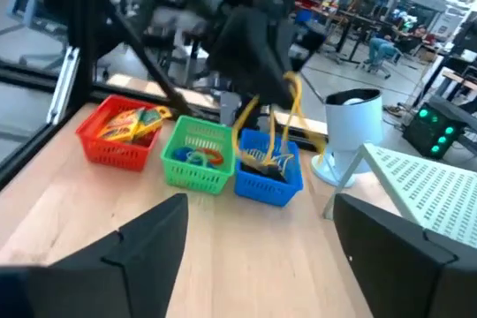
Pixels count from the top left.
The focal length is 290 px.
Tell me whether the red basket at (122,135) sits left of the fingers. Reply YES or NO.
YES

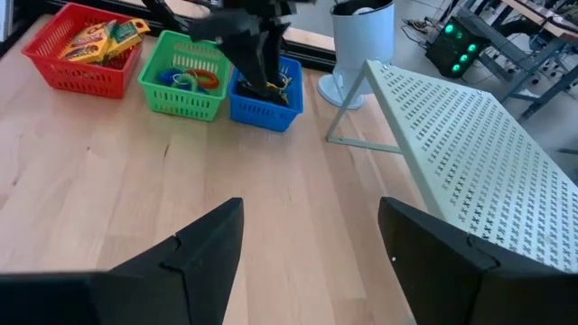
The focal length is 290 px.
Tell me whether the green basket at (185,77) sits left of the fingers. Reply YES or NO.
YES

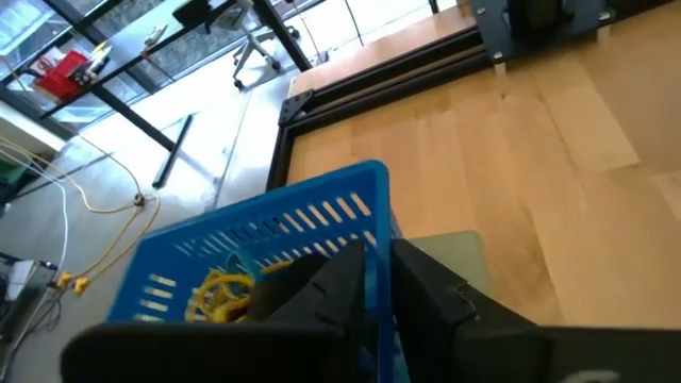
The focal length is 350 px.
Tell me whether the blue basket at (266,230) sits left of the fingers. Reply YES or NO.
YES

